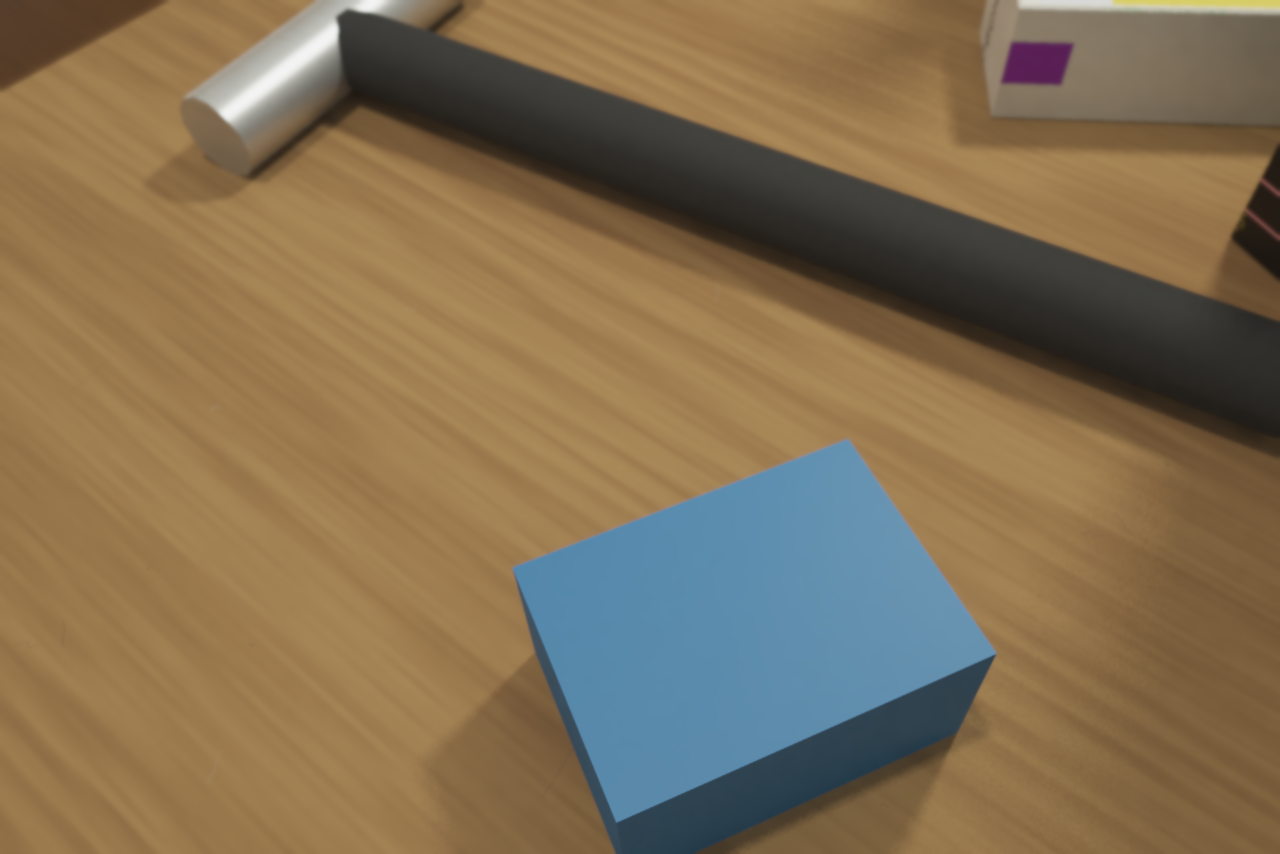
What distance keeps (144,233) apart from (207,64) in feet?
0.276

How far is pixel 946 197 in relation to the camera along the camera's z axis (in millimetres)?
311

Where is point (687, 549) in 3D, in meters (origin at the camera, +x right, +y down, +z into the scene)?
(0.009, 0.023, 0.202)

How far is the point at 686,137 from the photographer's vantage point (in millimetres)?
292

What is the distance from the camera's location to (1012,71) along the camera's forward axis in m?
0.318

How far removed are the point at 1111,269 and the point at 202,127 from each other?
0.837 ft

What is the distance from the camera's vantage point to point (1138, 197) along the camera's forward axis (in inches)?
12.09

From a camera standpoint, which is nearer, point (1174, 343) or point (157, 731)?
point (157, 731)

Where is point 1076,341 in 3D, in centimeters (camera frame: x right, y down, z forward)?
(10.3, -2.0, 25.6)

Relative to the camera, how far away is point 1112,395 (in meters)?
0.264

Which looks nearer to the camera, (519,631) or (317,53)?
(519,631)

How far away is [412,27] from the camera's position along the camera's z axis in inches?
13.09

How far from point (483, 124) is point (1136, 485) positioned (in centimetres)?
20.2

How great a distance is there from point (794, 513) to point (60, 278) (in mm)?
225

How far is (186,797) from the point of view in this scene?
213mm

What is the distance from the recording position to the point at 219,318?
0.293 m

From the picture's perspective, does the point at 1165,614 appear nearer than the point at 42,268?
Yes

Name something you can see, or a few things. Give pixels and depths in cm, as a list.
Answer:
- block (749,651): 18.9 cm
